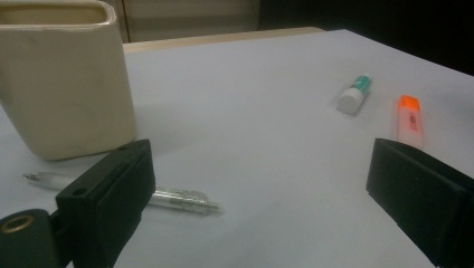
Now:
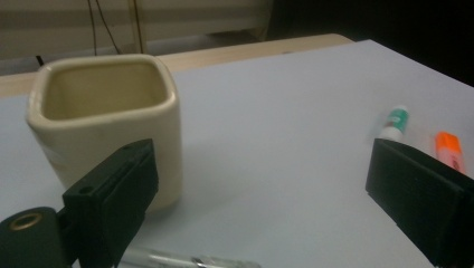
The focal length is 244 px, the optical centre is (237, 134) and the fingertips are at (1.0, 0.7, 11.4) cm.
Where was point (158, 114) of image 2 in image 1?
[93, 29]
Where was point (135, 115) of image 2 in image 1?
[69, 27]
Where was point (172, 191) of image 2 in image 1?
[123, 131]
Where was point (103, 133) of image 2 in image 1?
[36, 43]
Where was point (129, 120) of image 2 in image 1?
[62, 31]
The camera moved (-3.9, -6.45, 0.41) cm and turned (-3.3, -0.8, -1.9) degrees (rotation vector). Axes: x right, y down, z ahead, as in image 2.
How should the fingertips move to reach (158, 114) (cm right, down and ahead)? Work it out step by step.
Match in image 1: (93, 29)
Lens distortion: small
Without the rotation = (93, 29) rotated by (3.3, 0.8, 1.9) degrees = (98, 8)
Disparity in y = 8 - 114 = -106 px
Pixels from centre = 8 - 134 = -126 px
Depth = (focal length * move down - pixels from centre * move ahead) / disparity = (244 * (-6.45) - (-126) * 0.41) / (-106) = (-1573.8 - (-51.66)) / (-106) = -1522.14 / (-106) = 14.4 cm
Right of the camera = (x - centre x) * depth / focal length = (158 - 237) * 14.4 / 244 = -4.7 cm
Down from the camera = (y - centre y) * depth / focal length = (114 - 134) * 14.4 / 244 = -1.2 cm
From the fingertips = (right, down, depth) - fingertips = (-4.7, -1.2, 14.4) - (1.0, 0.7, 11.4) = (-5.7, -1.9, 3.0) cm
Between the fingers? no
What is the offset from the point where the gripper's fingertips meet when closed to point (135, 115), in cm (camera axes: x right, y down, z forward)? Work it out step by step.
Match in image 1: (69, 27)
Lens distortion: small
Without the rotation = (69, 27) rotated by (3.3, 0.8, 1.9) degrees = (73, 5)
Disparity in y = 5 - 115 = -110 px
Pixels from centre = 5 - 134 = -129 px
Depth = (focal length * move down - pixels from centre * move ahead) / disparity = (244 * (-6.45) - (-129) * 0.41) / (-110) = (-1573.8 - (-52.89)) / (-110) = -1520.91 / (-110) = 13.8 cm
Right of the camera = (x - centre x) * depth / focal length = (135 - 237) * 13.8 / 244 = -5.8 cm
Down from the camera = (y - centre y) * depth / focal length = (115 - 134) * 13.8 / 244 = -1.1 cm
From the fingertips = (right, down, depth) - fingertips = (-5.8, -1.1, 13.8) - (1.0, 0.7, 11.4) = (-6.8, -1.8, 2.4) cm
Between the fingers? no
